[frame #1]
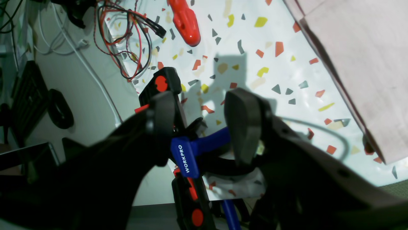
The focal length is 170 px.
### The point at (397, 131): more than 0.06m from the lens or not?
yes

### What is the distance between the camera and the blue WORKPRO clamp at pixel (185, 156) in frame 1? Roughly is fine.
It's roughly 0.24m from the lens.

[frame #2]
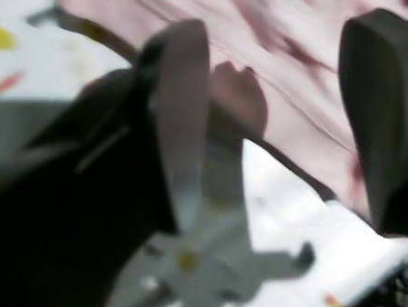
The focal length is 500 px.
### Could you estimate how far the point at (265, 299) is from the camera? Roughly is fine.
Somewhere near 0.21m.

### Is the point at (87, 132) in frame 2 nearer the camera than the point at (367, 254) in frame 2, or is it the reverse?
Pretty sure it's the point at (87, 132) in frame 2.

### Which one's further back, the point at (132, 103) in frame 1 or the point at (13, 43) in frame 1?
That would be the point at (13, 43) in frame 1.

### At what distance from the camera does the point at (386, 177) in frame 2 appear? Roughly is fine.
It's about 0.09m away.

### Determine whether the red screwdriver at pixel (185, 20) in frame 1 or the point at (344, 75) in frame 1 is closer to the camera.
The point at (344, 75) in frame 1 is nearer the lens.

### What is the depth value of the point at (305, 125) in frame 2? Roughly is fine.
Looks like 0.20m.

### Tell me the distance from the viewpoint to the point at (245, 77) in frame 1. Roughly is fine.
The camera is 0.20m from the point at (245, 77) in frame 1.

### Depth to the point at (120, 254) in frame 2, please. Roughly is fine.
Maybe 0.09m.

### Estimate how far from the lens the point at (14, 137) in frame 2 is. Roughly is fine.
It's 0.21m away.

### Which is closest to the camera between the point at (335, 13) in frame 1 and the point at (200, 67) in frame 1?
Pretty sure it's the point at (335, 13) in frame 1.

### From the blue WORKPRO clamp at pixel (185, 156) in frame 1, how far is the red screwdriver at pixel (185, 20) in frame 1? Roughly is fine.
Approximately 0.17m.

